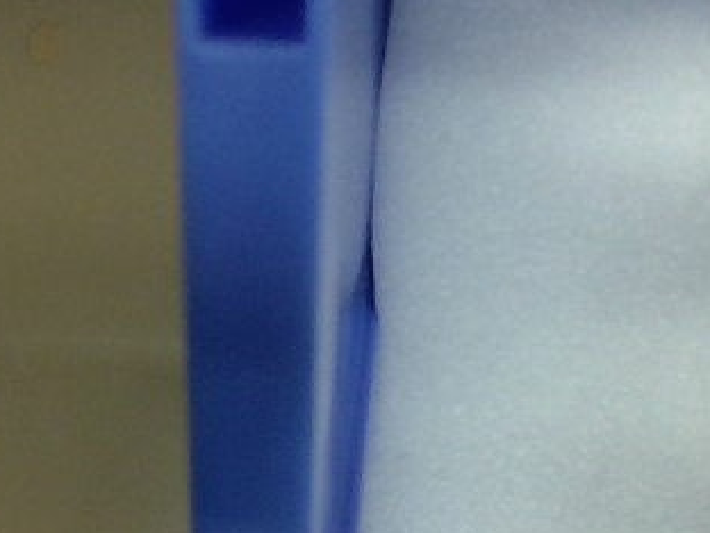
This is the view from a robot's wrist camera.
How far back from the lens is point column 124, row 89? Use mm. Approximately 222 millimetres.
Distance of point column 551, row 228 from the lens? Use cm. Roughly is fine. Maybe 20 centimetres.
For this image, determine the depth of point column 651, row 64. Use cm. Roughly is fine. Point column 651, row 64 sits about 19 centimetres away.
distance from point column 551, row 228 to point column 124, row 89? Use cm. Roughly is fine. approx 9 centimetres
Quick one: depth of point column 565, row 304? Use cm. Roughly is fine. The depth is 21 centimetres.
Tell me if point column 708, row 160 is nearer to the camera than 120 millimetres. No
